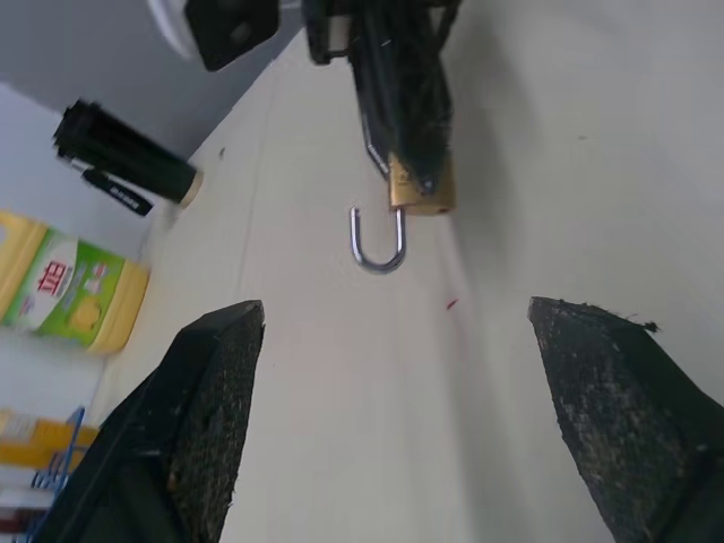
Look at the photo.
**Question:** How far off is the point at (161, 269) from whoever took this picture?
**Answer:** The depth is 22.7 inches.

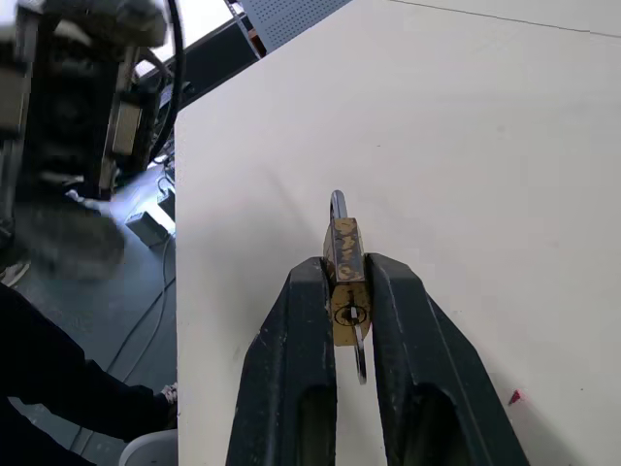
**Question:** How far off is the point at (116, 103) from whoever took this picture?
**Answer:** The depth is 5.2 inches.

